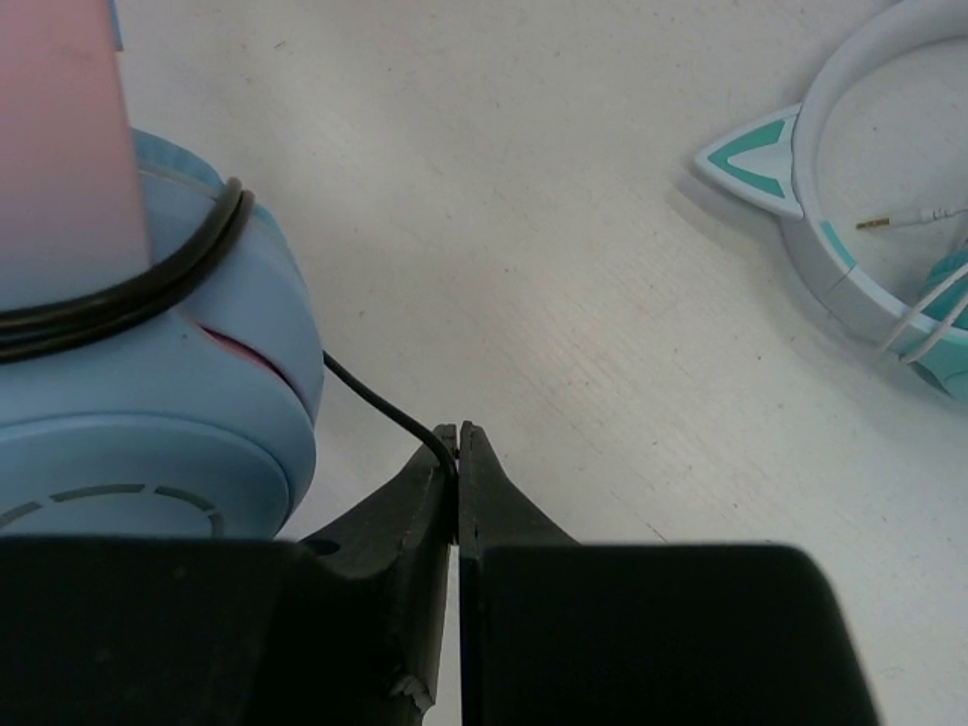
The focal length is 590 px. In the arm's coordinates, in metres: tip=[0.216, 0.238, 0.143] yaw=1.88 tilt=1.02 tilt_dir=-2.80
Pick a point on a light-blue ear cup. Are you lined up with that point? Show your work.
Light-blue ear cup: pixel (136, 409)
Spot straight below the gripper: (486, 443)
Offset right in the picture: about -0.049 m
Offset up in the picture: about 0.004 m
Picture right, in the arm's axes = (cos(yaw), sin(yaw)) = (cos(1.88), sin(1.88)) = (-0.304, 0.953)
Picture up, in the arm's axes = (-sin(yaw), cos(yaw)) = (-0.953, -0.304)
Move = offset right * picture right + offset up * picture up = -0.049 * (-0.304, 0.953) + 0.004 * (-0.953, -0.304) = (0.011, -0.048) m
Target = tip + move = (0.216, 0.238) + (0.011, -0.048) = (0.227, 0.190) m
Distance to move = sqrt(0.011^2 + (-0.048)^2) = 0.049 m
Lined up (within 0.02 m)? 0.049 >= 0.02, so no
